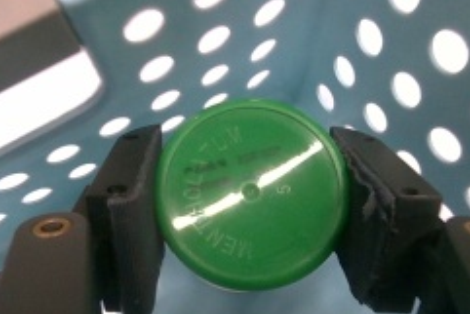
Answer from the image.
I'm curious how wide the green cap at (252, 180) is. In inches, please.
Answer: 1.4 in
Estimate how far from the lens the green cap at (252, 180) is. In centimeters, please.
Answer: 8.1 cm
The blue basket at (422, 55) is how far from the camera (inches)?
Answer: 3.4 in
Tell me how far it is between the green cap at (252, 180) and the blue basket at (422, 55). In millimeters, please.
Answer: 44 mm
